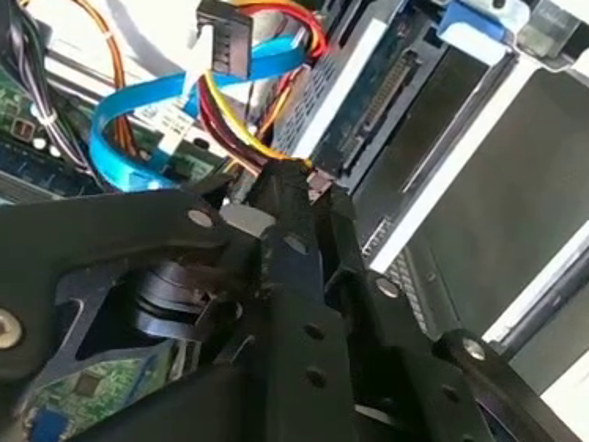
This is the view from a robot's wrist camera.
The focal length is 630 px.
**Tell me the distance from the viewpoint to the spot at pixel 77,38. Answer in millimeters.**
Its depth is about 306 millimeters.

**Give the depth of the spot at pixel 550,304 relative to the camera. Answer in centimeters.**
Roughly 18.8 centimeters from the viewpoint.

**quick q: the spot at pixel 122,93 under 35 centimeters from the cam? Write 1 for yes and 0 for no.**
1

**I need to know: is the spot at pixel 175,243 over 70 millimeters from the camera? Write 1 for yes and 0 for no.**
1

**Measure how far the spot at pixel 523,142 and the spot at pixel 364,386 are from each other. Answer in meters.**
Estimated: 0.189 meters.

